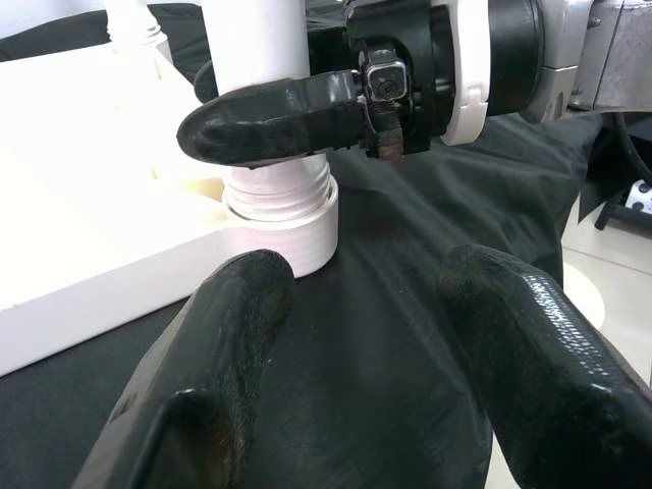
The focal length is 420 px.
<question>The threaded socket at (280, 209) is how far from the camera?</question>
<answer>18.4 centimetres.</answer>
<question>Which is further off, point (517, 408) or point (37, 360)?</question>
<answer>Point (37, 360).</answer>
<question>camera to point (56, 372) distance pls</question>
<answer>17.8 centimetres.</answer>
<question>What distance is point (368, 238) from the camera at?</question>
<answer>24.1 centimetres.</answer>
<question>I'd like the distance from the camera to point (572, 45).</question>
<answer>13.0 centimetres.</answer>
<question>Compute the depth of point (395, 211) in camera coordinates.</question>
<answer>25.9 centimetres.</answer>
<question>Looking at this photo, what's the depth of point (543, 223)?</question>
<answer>25.7 centimetres.</answer>
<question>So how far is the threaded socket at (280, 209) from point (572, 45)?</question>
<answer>12.2 centimetres.</answer>
